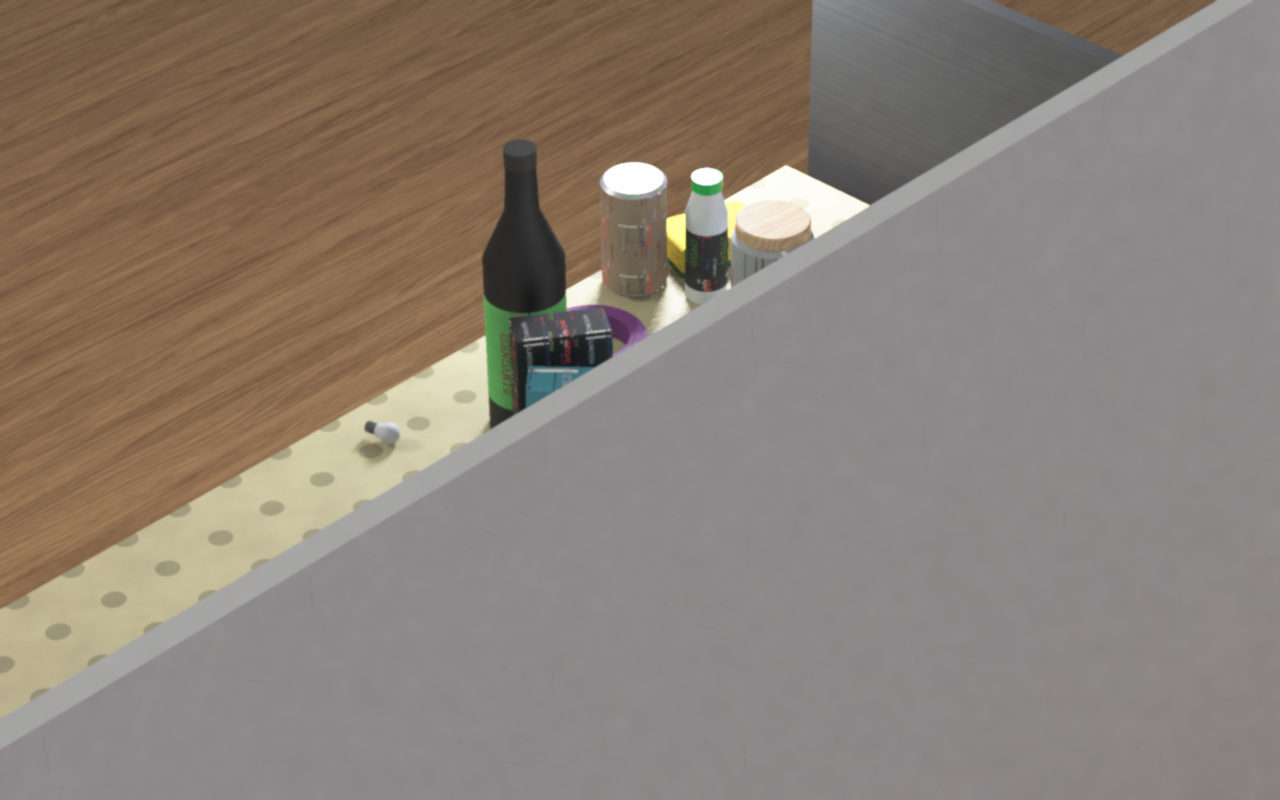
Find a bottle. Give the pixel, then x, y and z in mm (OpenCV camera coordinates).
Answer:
(706, 238), at (65, -159, 2915)

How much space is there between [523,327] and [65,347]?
164.3cm

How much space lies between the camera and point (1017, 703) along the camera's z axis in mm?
2452

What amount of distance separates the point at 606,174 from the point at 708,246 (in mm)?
124

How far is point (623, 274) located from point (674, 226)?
0.095m

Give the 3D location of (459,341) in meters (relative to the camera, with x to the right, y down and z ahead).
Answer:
(-0.249, -0.081, 4.093)

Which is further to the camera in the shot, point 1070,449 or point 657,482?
point 1070,449

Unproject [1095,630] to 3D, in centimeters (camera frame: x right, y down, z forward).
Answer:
(38.4, 19.5, 250.3)

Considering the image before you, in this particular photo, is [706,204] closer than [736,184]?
Yes

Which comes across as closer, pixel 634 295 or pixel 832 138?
pixel 634 295

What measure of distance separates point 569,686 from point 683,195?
2.495m

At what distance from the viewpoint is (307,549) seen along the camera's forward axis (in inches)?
67.71

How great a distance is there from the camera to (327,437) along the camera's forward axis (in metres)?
2.785

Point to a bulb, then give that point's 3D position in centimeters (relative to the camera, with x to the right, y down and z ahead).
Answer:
(383, 431), at (-23.9, 2.9, 276.3)

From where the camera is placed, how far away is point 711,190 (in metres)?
2.892

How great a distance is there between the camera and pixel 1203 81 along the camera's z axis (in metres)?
2.249

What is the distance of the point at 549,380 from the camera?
2.565 m

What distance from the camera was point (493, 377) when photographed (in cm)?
274.4

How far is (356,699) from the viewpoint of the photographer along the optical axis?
5.883 feet
